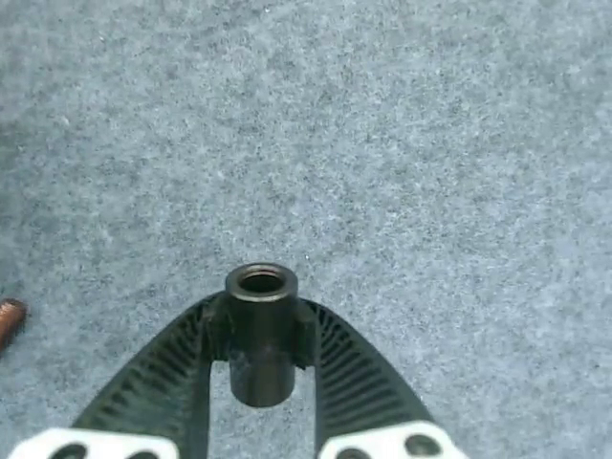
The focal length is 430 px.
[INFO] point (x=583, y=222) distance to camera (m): 0.160
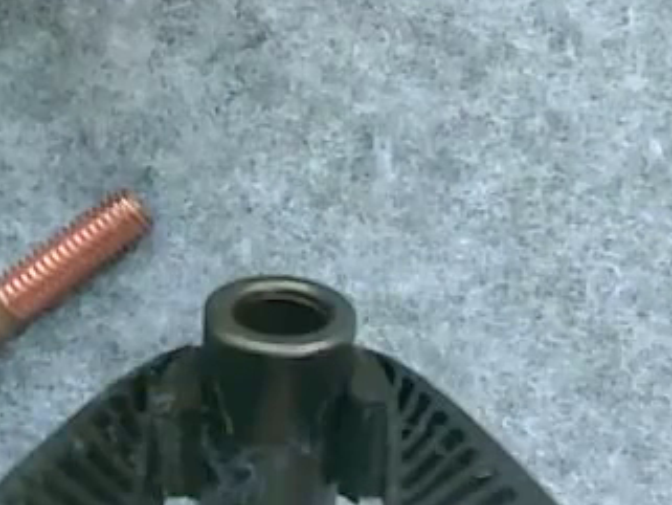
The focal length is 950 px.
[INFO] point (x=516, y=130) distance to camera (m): 0.162
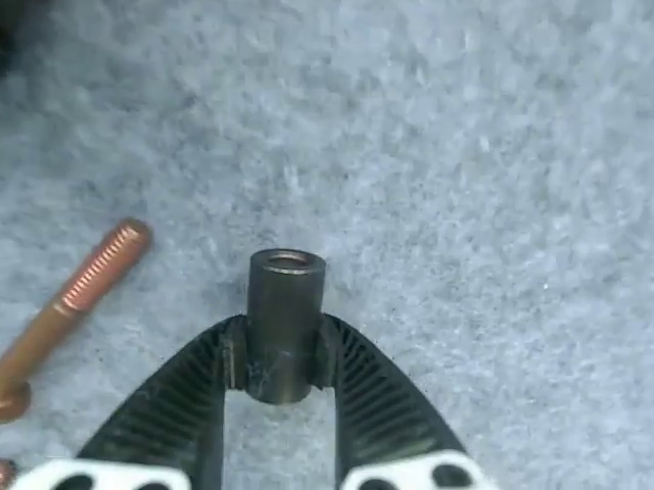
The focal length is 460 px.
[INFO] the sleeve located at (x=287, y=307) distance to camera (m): 0.105
